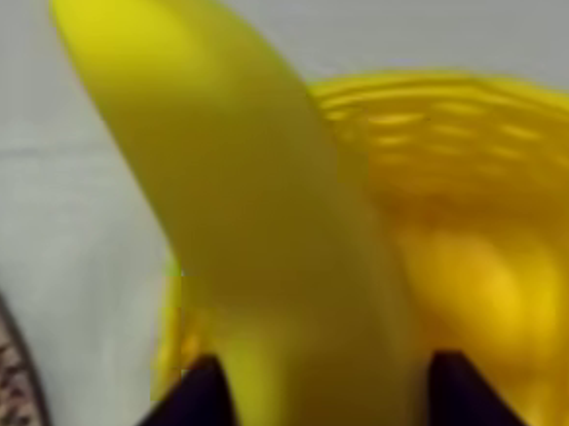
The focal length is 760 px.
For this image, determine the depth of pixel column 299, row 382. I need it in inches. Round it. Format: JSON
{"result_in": 5}
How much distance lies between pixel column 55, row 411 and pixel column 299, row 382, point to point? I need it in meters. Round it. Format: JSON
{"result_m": 0.26}
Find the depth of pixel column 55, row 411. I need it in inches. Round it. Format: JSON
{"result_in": 14}
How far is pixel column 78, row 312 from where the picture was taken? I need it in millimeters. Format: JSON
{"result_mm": 351}
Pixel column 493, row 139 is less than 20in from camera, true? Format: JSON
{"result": true}
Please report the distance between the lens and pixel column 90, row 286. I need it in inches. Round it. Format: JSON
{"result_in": 14}
